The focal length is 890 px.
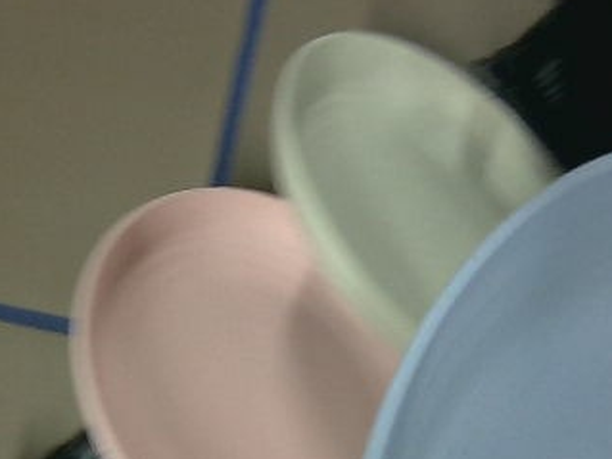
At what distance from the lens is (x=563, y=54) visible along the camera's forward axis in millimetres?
451

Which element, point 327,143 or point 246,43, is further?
point 246,43

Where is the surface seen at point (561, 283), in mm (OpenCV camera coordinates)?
(58, 12, 205)

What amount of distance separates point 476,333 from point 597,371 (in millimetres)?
39

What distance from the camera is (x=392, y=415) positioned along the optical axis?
16.6cm

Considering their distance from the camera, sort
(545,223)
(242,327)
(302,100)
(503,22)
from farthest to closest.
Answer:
1. (503,22)
2. (242,327)
3. (302,100)
4. (545,223)

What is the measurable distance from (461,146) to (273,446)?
17.0 cm

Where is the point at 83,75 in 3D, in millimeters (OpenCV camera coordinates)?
(-124, -85, 504)

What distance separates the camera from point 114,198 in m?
0.495

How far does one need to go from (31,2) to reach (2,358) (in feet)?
0.660

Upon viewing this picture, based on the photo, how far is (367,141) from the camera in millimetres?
404

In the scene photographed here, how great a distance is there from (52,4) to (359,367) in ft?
0.877

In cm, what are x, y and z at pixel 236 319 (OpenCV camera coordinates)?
(-3.3, 4.3, 42.6)

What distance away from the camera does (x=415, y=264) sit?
37.8cm

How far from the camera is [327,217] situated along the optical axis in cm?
34.1

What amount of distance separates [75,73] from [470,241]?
243mm

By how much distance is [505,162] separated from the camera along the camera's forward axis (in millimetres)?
442

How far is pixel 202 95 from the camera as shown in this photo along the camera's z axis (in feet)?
1.619

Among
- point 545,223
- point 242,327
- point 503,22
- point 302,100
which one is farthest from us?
point 503,22

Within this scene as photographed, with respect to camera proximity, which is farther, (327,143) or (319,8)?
(319,8)

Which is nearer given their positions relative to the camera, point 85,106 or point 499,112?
point 499,112

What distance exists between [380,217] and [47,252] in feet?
0.698

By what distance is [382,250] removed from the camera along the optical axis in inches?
14.45
